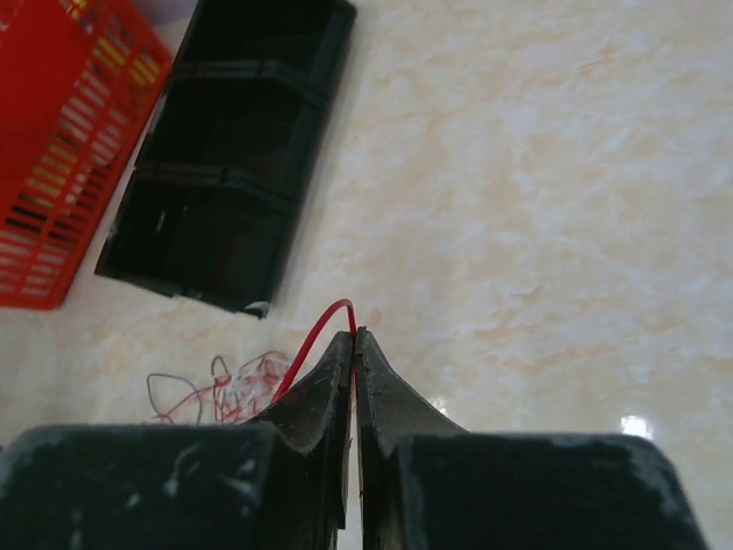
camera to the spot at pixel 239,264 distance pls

~48.8 cm

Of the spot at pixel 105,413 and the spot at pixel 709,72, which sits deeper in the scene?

The spot at pixel 105,413

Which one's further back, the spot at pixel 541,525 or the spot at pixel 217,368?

The spot at pixel 217,368

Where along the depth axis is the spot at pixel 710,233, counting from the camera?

~35.1 cm

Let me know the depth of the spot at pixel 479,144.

~43.7 cm

